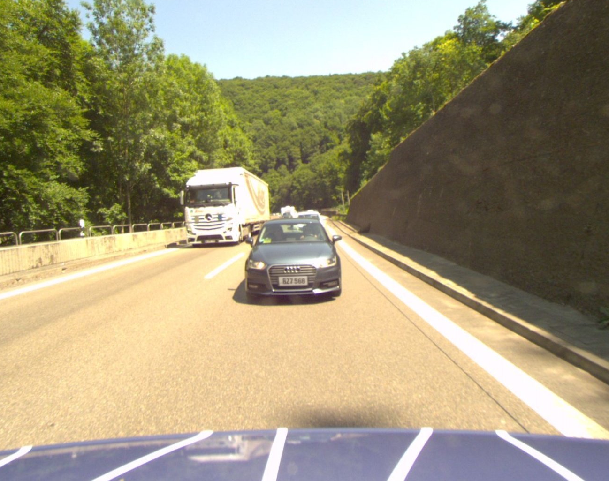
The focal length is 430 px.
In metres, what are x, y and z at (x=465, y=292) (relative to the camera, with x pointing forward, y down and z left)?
(7.80, 0.90, -2.84)

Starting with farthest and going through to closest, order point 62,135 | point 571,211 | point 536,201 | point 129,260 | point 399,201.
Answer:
1. point 62,135
2. point 399,201
3. point 129,260
4. point 536,201
5. point 571,211

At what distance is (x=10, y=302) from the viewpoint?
28.5 ft

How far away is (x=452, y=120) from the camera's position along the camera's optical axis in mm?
13075

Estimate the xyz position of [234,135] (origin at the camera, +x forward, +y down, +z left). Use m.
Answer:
(52.20, -13.20, 8.87)

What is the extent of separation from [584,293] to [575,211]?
1179 millimetres

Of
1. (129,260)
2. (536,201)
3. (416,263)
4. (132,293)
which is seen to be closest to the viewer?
(536,201)

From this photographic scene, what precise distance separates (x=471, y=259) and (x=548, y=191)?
8.69 ft

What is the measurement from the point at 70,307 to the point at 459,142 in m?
10.3

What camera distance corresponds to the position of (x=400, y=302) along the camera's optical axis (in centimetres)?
785

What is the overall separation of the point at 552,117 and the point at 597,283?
3.20 m

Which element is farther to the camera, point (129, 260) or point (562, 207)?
point (129, 260)

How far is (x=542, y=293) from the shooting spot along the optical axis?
634 cm

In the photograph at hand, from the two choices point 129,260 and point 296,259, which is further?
point 129,260

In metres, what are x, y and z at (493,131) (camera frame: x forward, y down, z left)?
(9.53, -2.42, -4.14)

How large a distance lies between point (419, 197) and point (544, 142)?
24.9ft

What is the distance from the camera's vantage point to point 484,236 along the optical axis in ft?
28.5

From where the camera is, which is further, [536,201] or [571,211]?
[536,201]

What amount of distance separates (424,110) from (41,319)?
197ft

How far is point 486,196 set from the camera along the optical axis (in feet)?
29.8

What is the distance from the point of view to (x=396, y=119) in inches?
2793

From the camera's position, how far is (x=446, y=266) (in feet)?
34.2

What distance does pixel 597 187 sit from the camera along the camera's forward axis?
5.65 metres
